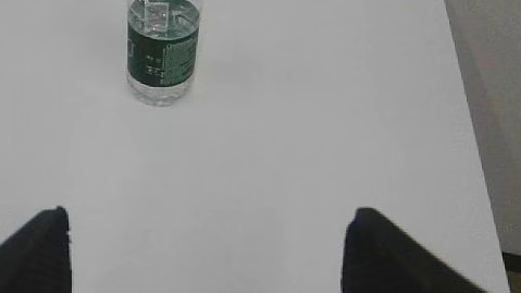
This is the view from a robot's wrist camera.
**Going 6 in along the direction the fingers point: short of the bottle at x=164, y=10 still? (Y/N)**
Y

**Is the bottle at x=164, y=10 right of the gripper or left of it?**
left

